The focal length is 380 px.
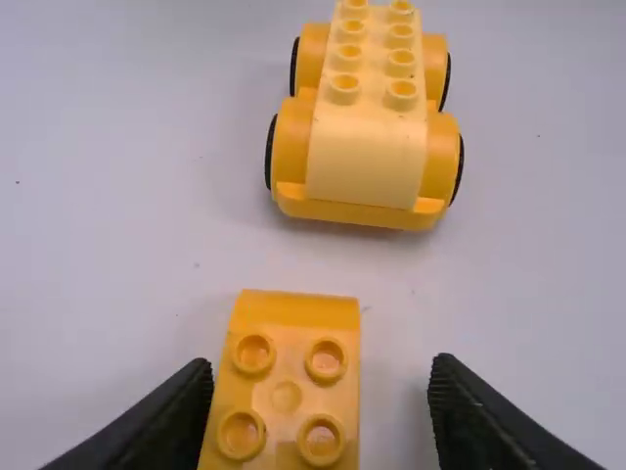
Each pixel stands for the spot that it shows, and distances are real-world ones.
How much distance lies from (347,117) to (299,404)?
0.241 feet

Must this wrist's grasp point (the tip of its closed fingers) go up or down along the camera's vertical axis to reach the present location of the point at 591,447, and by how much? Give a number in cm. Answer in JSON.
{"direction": "down", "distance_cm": 1.9}

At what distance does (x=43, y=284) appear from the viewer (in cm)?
11.6

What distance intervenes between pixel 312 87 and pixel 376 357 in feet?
0.318

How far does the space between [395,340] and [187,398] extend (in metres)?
0.060

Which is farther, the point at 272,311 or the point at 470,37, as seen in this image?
the point at 470,37

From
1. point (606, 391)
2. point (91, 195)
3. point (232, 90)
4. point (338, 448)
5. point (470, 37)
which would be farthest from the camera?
point (470, 37)

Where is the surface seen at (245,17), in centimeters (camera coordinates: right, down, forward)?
(-4.1, -12.1, 20.7)

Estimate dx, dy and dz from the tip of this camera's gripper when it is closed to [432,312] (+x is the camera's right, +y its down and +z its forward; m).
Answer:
(0.033, -0.012, 0.021)

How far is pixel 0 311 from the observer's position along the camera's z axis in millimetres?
111

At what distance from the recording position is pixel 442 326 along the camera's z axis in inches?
4.48

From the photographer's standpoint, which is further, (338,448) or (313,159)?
(313,159)

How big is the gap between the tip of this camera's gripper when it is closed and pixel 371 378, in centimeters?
1.7

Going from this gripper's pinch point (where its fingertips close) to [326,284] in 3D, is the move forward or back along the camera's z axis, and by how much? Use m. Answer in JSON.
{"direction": "forward", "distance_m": 0.025}

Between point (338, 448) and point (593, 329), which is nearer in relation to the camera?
point (338, 448)

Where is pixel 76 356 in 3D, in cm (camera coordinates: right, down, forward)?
(-6.8, 3.3, 10.5)

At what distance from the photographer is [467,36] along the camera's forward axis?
204mm

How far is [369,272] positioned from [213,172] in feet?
0.228

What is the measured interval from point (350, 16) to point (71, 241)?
0.400 feet

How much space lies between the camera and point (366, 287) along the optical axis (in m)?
0.120

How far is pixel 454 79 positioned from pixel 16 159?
0.190 metres

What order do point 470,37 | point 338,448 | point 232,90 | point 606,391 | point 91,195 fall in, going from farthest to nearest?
point 470,37 → point 232,90 → point 91,195 → point 606,391 → point 338,448

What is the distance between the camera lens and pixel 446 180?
11.1 cm

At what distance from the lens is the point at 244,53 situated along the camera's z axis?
187mm

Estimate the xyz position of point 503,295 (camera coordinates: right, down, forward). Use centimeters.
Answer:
(5.8, 1.8, 12.0)

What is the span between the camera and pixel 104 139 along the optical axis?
0.151m

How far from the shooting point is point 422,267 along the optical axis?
124 mm
